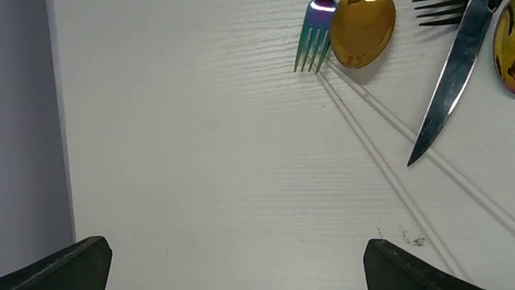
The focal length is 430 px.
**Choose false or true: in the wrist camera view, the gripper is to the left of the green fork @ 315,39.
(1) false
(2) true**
2

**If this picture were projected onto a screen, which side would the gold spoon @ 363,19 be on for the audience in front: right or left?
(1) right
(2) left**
1

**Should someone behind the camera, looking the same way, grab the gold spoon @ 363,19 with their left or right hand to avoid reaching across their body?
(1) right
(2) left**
1

